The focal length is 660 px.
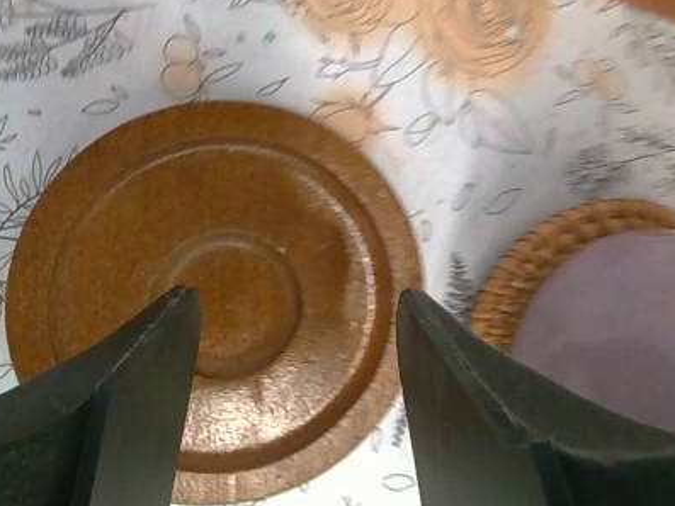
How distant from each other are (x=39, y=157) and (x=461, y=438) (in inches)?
4.99

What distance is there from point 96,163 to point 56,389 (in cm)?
8.6

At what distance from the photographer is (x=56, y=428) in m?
0.072

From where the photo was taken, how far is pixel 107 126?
16.7 centimetres

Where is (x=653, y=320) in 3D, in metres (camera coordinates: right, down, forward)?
(0.070, 0.015, 0.149)

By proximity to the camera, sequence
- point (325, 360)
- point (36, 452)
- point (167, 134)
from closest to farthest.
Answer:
point (36, 452) → point (167, 134) → point (325, 360)

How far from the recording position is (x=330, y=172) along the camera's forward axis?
17.6 cm

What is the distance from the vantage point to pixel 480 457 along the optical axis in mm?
84

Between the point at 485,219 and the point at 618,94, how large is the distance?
5.7cm

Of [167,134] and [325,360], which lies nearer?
[167,134]

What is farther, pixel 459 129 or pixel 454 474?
pixel 459 129

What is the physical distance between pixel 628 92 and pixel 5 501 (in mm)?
201

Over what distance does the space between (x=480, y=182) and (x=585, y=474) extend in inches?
5.90

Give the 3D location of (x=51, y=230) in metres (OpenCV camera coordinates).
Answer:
(-0.071, -0.006, 0.161)

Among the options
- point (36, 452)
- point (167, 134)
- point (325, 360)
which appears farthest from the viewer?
point (325, 360)

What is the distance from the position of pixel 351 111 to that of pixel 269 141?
0.027 m

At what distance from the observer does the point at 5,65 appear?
0.517 feet

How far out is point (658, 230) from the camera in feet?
0.659

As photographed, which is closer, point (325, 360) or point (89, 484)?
point (89, 484)

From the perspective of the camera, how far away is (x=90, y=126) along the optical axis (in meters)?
0.165

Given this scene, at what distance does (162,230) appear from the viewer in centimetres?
16.7

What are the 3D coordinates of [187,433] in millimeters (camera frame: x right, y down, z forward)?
(-40, 48, 178)

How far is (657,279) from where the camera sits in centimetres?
15.9
